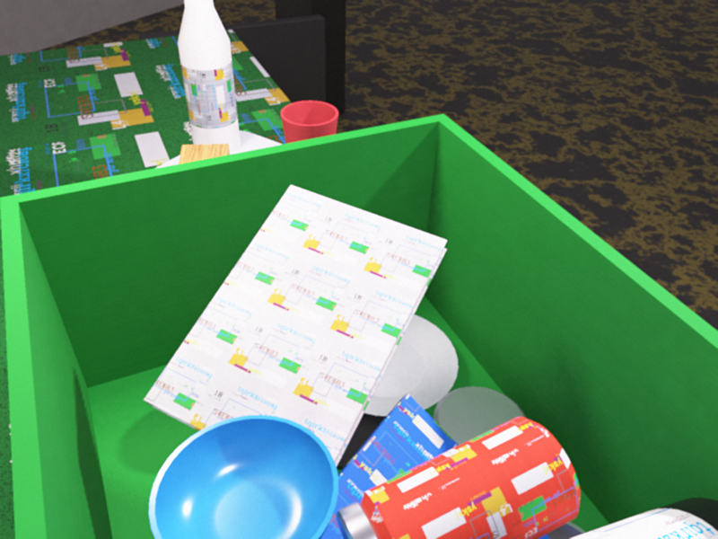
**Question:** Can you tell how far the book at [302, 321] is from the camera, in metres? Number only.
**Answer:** 0.453

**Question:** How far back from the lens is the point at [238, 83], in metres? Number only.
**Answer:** 1.216

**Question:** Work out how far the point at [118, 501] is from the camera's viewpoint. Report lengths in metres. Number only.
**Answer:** 0.528

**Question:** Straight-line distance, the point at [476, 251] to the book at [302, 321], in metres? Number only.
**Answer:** 0.227

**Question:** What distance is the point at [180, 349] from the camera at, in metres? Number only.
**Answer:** 0.451

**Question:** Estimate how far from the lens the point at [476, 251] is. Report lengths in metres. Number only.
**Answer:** 0.610

